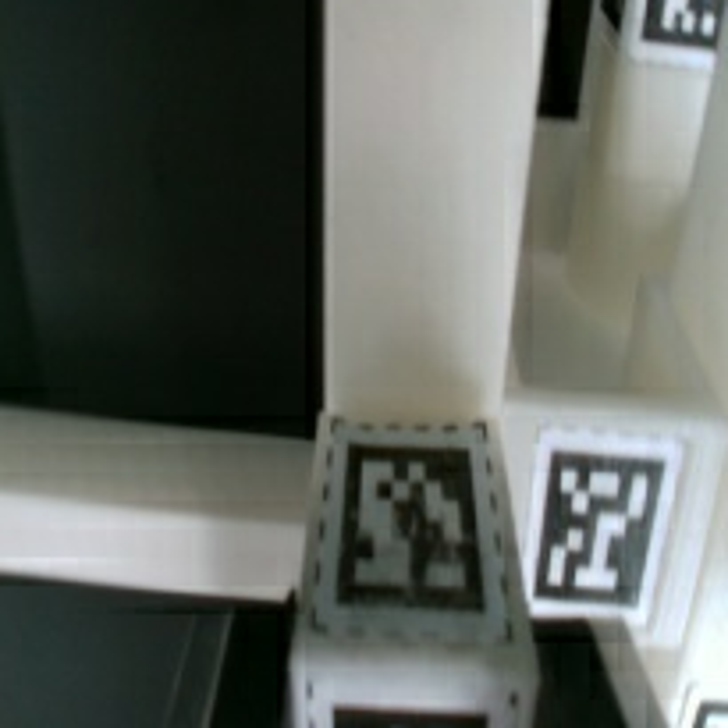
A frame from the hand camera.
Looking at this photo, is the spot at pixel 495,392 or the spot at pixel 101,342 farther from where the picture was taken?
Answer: the spot at pixel 101,342
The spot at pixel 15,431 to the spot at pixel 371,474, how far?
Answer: 20.0 cm
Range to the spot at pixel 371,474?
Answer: 7.9 cm
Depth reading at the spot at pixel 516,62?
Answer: 7.9 cm
